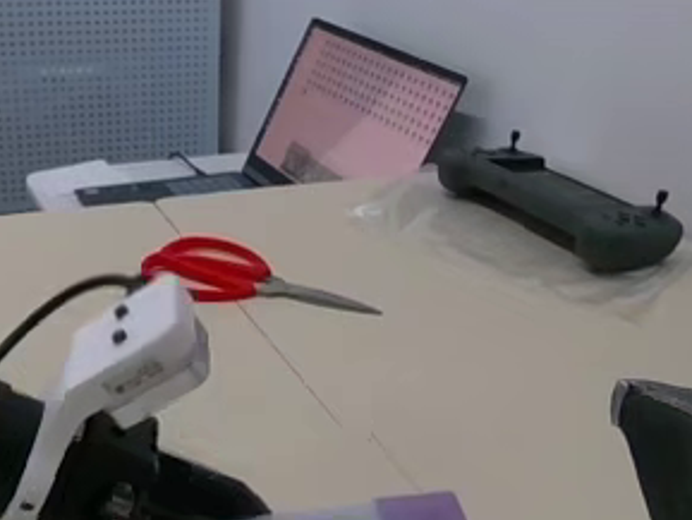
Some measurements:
### Report the depth value at point <420, 434>. Round it. Reply in plain English.
In camera coordinates, point <420, 434> has a depth of 51 cm.

### Report the depth value at point <357, 130>. Round it. Reply in plain English.
In camera coordinates, point <357, 130> has a depth of 120 cm.

### Report the depth value at point <346, 343>. Round it. Reply in plain English.
In camera coordinates, point <346, 343> has a depth of 60 cm.

### Report the depth value at point <274, 121>. Round it. Reply in plain English.
In camera coordinates, point <274, 121> has a depth of 137 cm.

### Report the depth value at point <650, 497>. Round it. Reply in plain English.
In camera coordinates, point <650, 497> has a depth of 10 cm.

### Report the depth value at point <334, 379>. Round it. Reply in plain English.
In camera coordinates, point <334, 379> has a depth of 56 cm.

### What is the distance between the camera and point <353, 192>? Round it. Reply in plain English.
The range from the camera to point <353, 192> is 85 cm.

